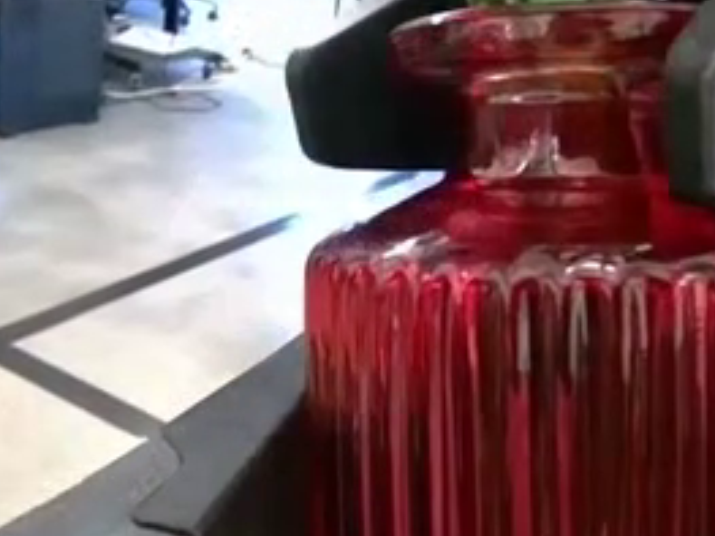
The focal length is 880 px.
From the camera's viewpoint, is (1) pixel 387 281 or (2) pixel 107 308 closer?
(1) pixel 387 281

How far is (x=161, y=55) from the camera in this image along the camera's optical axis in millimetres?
4221

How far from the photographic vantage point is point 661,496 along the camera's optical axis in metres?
0.07

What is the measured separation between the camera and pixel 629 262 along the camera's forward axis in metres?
0.07

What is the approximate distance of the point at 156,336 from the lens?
7.308ft

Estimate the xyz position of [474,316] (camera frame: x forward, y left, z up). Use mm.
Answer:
(73, -10, -4)

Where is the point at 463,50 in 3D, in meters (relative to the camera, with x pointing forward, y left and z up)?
(0.084, -0.010, 0.021)

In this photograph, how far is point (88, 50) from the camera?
3558mm

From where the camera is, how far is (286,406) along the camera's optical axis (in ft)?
0.28

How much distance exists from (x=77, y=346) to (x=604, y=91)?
2.17m

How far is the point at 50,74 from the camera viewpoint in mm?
3464

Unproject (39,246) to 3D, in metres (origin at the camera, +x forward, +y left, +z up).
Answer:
(2.609, 0.876, 0.066)

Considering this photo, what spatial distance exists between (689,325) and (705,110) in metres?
0.02

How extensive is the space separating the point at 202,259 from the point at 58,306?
1.520 ft

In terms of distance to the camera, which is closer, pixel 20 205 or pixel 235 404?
pixel 235 404

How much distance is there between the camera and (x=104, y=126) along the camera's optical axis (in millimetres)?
3671

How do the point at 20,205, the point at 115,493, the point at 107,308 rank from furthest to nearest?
the point at 20,205, the point at 107,308, the point at 115,493

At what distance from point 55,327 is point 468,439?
225.5cm

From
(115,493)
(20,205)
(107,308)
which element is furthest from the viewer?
(20,205)

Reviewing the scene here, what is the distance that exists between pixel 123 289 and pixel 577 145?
95.64 inches

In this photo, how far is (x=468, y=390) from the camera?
7.4cm

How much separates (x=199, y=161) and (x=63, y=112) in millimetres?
597

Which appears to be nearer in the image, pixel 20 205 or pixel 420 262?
pixel 420 262
